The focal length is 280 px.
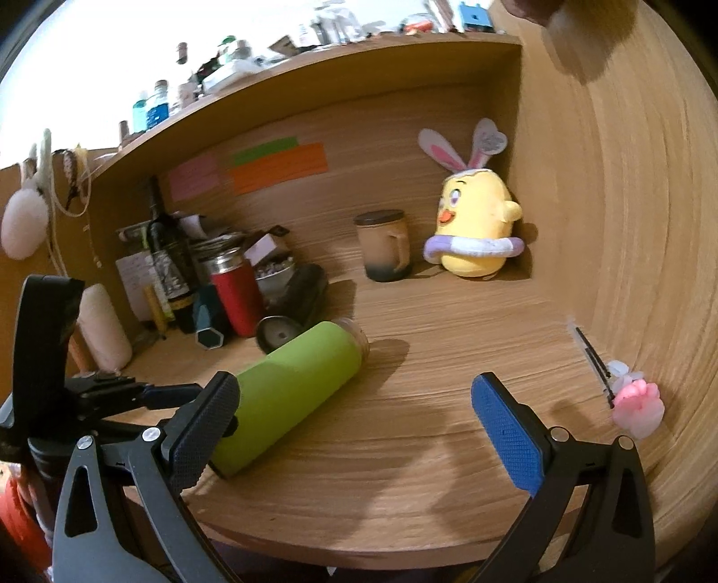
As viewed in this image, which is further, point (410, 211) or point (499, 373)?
point (410, 211)

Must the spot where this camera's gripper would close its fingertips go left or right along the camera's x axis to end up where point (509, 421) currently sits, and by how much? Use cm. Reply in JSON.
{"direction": "right", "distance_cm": 5.1}

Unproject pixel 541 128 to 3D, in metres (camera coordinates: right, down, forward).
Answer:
(0.236, -0.214, 0.241)

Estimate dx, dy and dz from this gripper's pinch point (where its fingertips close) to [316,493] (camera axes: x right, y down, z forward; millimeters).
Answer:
(-28, 101, 28)

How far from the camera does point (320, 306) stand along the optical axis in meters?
0.44

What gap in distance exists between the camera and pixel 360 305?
1.392ft

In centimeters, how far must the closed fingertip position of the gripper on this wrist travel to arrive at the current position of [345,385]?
14.3

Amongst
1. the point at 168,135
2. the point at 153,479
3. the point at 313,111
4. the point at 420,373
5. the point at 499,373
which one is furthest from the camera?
the point at 313,111

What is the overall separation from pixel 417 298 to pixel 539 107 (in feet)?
1.09

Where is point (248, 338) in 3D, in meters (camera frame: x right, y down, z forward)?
(-0.159, 0.062, 0.392)

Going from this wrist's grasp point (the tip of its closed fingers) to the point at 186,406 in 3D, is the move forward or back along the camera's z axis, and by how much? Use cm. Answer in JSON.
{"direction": "back", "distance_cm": 5.0}

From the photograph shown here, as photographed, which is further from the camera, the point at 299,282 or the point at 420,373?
the point at 299,282

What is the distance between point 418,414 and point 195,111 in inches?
17.40

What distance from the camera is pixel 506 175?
0.39 meters

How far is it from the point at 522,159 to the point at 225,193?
22.45 inches

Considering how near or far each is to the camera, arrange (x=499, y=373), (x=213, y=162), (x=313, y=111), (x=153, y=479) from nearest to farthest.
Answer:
(x=153, y=479)
(x=499, y=373)
(x=313, y=111)
(x=213, y=162)

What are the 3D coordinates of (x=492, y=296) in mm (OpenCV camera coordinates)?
(198, -2, 366)

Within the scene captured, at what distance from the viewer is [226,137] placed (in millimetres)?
451

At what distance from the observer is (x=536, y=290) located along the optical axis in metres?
0.35

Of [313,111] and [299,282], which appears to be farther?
[313,111]

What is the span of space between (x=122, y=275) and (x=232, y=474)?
1.713 feet

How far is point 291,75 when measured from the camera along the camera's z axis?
0.26m

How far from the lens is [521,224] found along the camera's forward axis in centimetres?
38.4

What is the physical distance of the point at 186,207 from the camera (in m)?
0.55

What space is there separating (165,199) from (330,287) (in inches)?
18.94

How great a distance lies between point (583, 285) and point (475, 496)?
25.6 centimetres

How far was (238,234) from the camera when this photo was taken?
0.49 metres
